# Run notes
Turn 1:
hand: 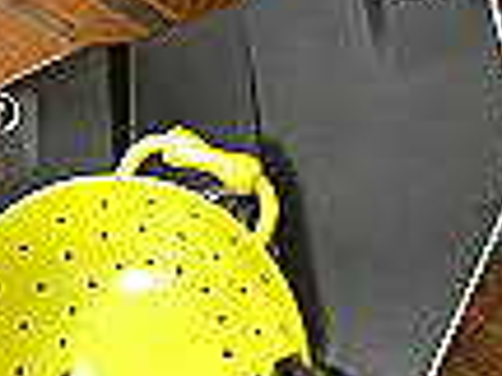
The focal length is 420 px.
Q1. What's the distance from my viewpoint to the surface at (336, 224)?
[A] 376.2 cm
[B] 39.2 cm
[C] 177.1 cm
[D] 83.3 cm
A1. [B] 39.2 cm

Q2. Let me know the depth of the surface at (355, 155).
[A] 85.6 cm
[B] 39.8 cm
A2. [B] 39.8 cm

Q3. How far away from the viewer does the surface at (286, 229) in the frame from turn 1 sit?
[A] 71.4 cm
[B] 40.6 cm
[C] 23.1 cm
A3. [B] 40.6 cm

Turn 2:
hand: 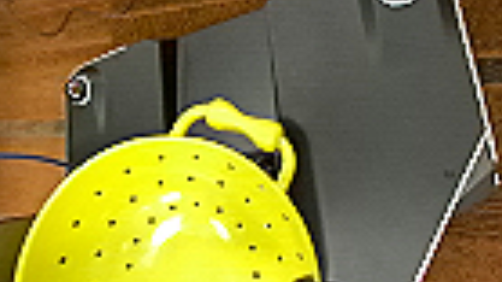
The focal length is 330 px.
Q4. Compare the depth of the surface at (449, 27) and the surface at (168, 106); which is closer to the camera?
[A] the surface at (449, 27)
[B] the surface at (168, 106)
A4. [A] the surface at (449, 27)

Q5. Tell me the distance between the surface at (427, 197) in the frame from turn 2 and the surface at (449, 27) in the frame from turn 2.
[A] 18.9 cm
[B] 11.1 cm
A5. [A] 18.9 cm

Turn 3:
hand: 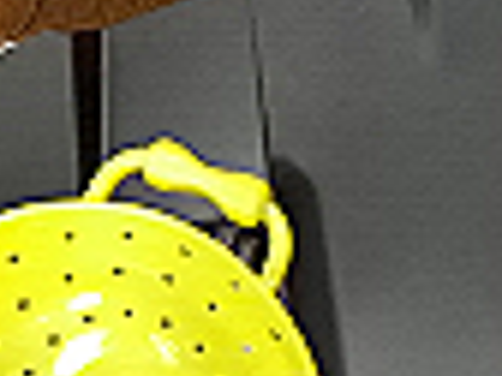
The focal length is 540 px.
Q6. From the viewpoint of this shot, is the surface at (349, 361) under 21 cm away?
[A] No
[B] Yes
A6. [A] No

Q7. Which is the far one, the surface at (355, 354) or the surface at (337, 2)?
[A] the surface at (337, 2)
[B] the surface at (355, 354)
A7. [A] the surface at (337, 2)

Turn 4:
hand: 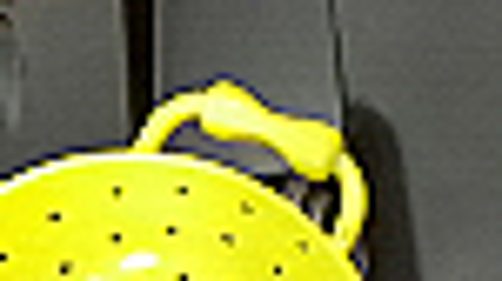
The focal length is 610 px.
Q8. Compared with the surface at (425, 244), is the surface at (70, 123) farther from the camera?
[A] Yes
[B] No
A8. [A] Yes

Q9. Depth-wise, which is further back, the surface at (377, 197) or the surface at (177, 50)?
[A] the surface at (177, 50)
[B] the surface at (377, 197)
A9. [A] the surface at (177, 50)

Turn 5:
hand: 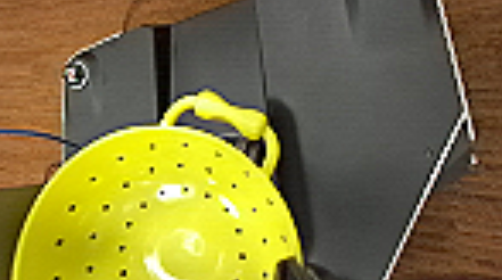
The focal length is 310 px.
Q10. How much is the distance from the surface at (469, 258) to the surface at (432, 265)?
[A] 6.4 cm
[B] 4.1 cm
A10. [A] 6.4 cm

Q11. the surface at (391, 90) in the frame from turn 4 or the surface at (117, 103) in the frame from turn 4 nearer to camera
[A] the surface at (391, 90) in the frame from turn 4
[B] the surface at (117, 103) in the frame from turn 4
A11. [A] the surface at (391, 90) in the frame from turn 4

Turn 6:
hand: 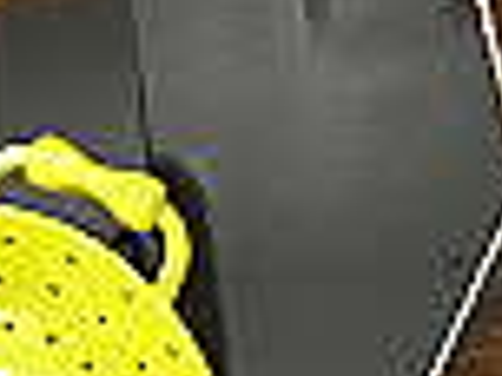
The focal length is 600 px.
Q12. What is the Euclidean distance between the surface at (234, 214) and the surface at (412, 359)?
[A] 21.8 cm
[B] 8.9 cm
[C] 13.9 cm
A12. [C] 13.9 cm

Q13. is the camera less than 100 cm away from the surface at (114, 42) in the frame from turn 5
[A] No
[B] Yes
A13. [B] Yes

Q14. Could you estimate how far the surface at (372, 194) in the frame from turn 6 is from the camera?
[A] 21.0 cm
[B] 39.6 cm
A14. [B] 39.6 cm

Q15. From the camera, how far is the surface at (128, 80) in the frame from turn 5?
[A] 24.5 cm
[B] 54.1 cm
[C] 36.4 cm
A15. [B] 54.1 cm

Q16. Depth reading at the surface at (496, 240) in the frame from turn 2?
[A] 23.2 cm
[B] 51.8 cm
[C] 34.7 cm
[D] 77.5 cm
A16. [B] 51.8 cm

